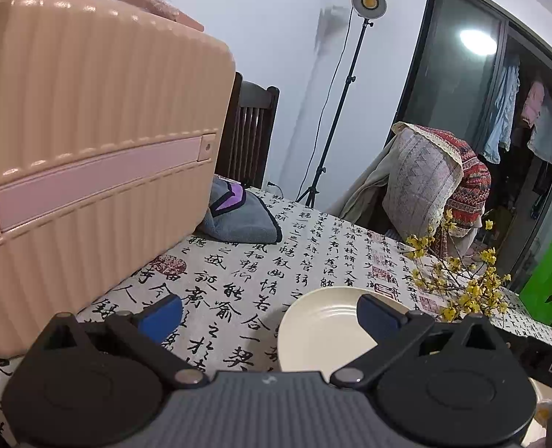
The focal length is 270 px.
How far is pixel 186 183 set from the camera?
0.27 meters

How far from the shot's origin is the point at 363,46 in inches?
54.18

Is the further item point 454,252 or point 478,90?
point 478,90

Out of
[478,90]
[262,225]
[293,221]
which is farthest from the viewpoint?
[478,90]

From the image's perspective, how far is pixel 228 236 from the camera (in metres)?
0.36

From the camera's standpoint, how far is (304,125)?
164.5 cm

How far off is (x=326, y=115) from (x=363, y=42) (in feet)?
1.83

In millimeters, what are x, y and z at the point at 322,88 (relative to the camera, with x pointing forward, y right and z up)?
(1523, 287, 829)

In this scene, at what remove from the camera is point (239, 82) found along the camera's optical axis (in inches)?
23.54

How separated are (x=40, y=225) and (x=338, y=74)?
1699 millimetres

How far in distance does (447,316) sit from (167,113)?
1.418 ft

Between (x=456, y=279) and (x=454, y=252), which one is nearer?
(x=456, y=279)

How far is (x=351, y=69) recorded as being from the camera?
1.36 m

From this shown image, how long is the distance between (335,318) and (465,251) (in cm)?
111.3

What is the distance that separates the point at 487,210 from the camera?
306.6 centimetres

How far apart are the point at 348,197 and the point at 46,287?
3.809ft

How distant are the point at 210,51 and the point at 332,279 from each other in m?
0.31

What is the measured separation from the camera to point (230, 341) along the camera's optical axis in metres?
0.23

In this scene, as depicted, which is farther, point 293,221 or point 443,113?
point 443,113

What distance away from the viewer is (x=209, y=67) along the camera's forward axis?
224 millimetres

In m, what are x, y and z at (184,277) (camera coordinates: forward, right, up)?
(0.281, -0.099, -0.057)

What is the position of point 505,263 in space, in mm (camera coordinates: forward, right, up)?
(2678, 3075, -500)

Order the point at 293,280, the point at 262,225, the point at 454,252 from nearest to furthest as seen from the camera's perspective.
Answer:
the point at 293,280 < the point at 262,225 < the point at 454,252
